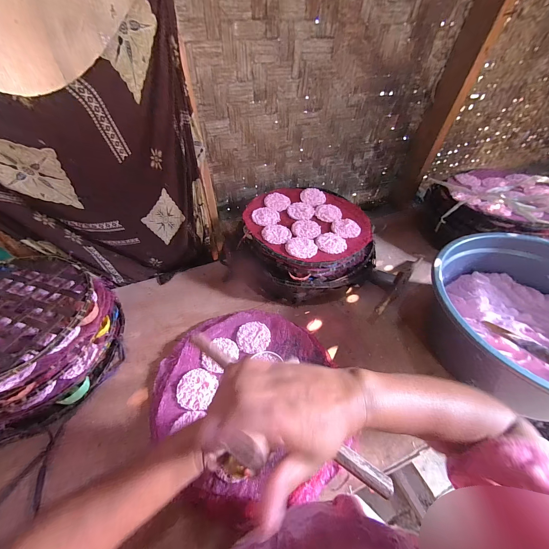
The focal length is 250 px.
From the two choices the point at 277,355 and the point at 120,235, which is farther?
the point at 120,235

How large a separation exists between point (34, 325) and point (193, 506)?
0.47 m

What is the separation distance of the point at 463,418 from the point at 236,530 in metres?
0.38

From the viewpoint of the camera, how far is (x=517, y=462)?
23.1 centimetres

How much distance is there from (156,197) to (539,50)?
55.06 inches

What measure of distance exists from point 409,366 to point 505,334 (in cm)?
19.7

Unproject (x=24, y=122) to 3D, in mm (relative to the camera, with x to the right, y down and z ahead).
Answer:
(-442, -269, 435)

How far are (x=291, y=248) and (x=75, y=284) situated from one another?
527 millimetres

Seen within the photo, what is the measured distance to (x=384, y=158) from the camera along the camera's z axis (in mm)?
992

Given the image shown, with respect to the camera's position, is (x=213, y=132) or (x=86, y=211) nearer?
(x=86, y=211)

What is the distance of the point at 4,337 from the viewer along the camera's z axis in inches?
18.62

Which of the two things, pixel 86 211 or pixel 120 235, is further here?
pixel 120 235

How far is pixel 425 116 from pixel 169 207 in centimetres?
94.6

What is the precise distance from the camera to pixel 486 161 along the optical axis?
1.23m

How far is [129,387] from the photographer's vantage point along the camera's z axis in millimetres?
534

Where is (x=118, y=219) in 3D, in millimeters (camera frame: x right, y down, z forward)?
(-391, -137, 615)

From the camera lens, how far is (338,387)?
0.747 feet

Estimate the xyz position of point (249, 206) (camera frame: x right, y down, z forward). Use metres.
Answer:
(-0.076, -0.209, 0.760)

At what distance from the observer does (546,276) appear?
0.61m

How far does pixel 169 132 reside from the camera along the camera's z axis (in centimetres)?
53.7

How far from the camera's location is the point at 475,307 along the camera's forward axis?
1.988ft
